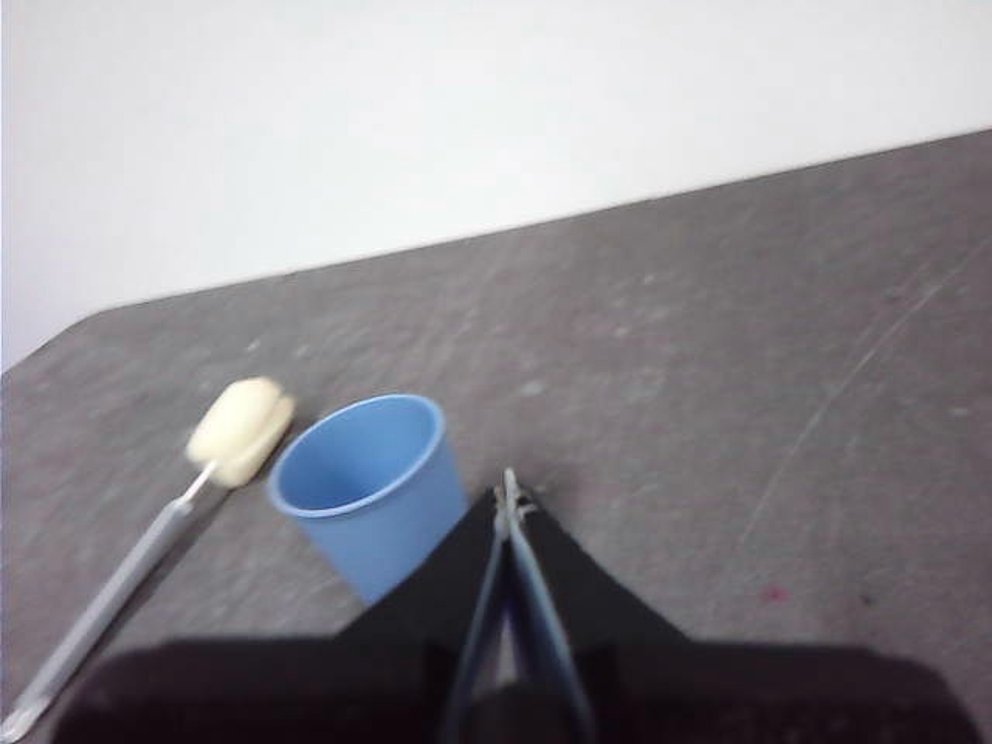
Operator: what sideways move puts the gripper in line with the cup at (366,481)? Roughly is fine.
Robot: left: 7 centimetres
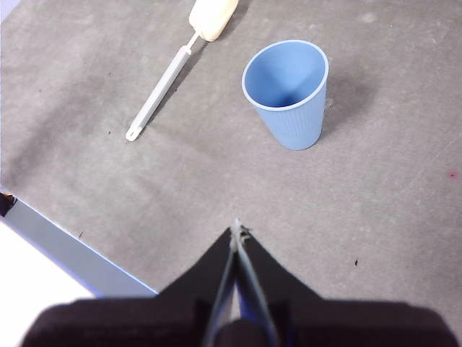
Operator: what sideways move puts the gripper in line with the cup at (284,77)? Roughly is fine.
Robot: right: 5 centimetres
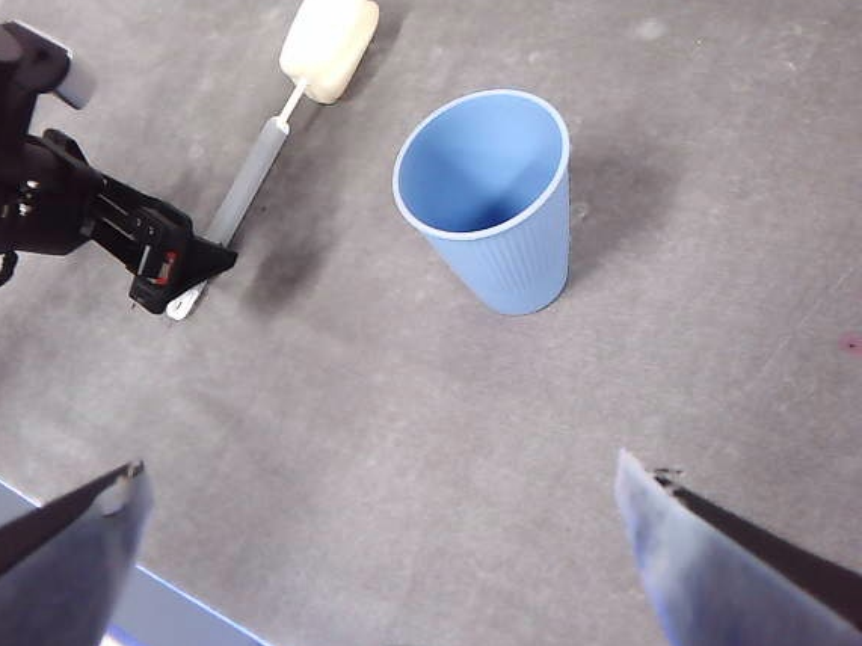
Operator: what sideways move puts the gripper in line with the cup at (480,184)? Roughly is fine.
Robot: right: 5 centimetres
